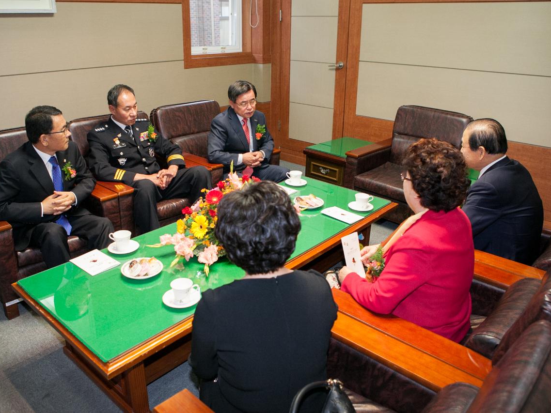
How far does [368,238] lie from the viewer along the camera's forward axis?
310 centimetres

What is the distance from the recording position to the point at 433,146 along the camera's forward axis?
5.49 ft

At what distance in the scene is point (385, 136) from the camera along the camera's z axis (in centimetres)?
456

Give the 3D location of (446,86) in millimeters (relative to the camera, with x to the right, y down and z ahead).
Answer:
(1498, -1055, 4069)

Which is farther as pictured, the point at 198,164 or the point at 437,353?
the point at 198,164

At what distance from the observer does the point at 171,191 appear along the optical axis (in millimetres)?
3380

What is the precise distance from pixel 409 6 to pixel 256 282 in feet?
12.2

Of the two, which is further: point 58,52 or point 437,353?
point 58,52

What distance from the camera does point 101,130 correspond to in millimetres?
3266

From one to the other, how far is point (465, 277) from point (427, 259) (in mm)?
200

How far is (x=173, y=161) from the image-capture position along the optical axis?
11.3ft

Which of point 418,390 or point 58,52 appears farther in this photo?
point 58,52

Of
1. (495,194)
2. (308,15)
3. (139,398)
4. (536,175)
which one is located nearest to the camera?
(139,398)

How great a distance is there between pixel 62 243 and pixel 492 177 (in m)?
2.31

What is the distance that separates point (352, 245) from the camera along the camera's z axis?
2.05 metres

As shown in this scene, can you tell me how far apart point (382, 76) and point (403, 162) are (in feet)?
9.69

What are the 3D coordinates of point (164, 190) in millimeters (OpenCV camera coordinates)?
(-807, -120, 3364)

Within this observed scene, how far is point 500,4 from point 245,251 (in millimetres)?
3502

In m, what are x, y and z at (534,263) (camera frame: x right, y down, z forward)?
(1.21, 0.26, 2.16)

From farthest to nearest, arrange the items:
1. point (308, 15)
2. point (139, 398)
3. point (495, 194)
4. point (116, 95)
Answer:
point (308, 15)
point (116, 95)
point (495, 194)
point (139, 398)

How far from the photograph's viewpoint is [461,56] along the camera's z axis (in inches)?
154

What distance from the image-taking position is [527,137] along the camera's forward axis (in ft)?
12.3

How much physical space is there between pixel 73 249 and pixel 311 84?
319cm
